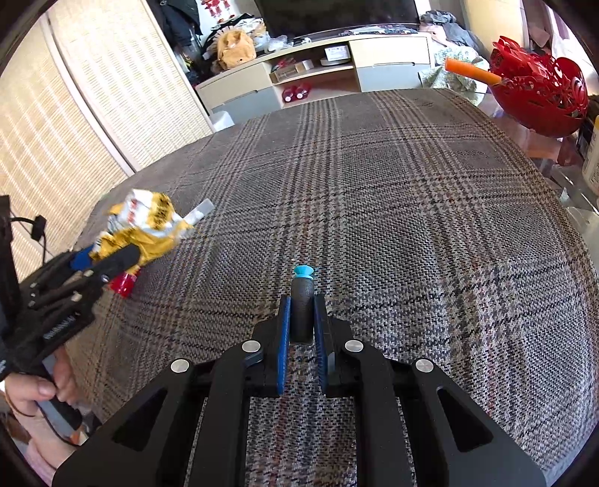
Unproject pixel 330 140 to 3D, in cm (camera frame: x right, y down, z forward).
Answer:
(3.8, -12.8, 25.7)

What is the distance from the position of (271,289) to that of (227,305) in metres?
0.037

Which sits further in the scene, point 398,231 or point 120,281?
point 120,281

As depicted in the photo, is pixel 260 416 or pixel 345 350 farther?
pixel 260 416

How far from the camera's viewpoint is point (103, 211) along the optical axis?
45.2 centimetres

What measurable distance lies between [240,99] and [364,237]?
1.460 meters

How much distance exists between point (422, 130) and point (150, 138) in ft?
2.958

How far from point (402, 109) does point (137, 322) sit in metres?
0.417

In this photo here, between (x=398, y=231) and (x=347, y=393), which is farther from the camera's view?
(x=398, y=231)

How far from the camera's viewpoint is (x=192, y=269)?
0.196 meters

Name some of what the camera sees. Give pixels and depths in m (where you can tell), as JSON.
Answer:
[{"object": "plaid cloth", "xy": [412, 232], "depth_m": 0.149}, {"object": "clear plastic strip", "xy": [198, 212]}]

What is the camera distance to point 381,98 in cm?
30.5

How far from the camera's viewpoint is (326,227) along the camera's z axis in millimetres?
176

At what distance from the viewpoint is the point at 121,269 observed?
0.131 metres

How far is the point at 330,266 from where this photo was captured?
15.5cm

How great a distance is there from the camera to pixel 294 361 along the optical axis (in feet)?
0.403

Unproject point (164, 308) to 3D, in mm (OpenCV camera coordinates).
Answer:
(-122, 56, 178)

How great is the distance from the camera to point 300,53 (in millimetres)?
1049
